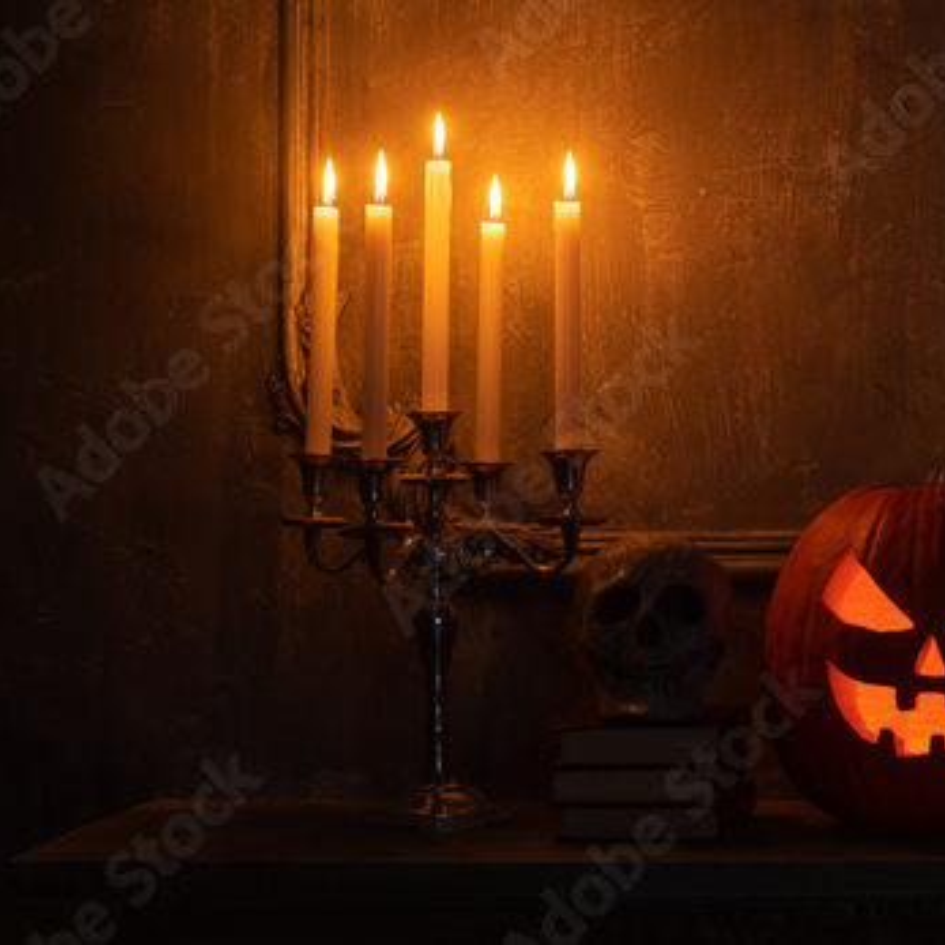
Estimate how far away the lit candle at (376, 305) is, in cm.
195.7
